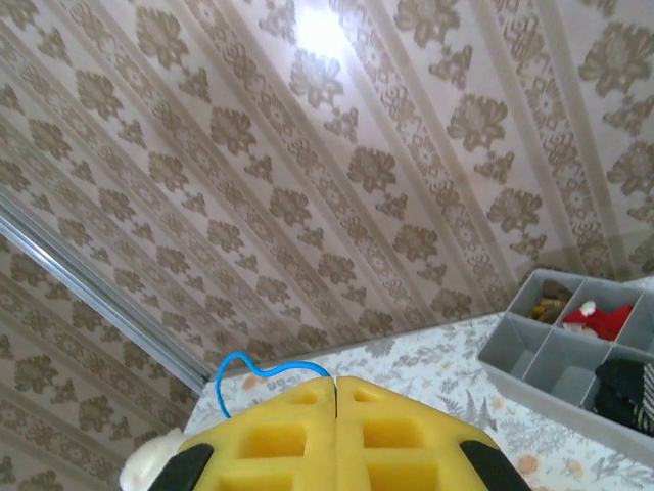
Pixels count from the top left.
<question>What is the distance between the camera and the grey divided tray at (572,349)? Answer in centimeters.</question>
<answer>44.8 centimeters.</answer>
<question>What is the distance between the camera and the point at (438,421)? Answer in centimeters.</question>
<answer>6.9 centimeters.</answer>
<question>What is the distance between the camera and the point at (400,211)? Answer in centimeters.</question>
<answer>56.1 centimeters.</answer>
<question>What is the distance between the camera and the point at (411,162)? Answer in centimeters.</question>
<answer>51.1 centimeters.</answer>
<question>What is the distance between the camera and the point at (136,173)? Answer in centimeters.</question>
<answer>62.4 centimeters.</answer>
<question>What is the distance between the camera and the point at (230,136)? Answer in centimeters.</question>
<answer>54.5 centimeters.</answer>
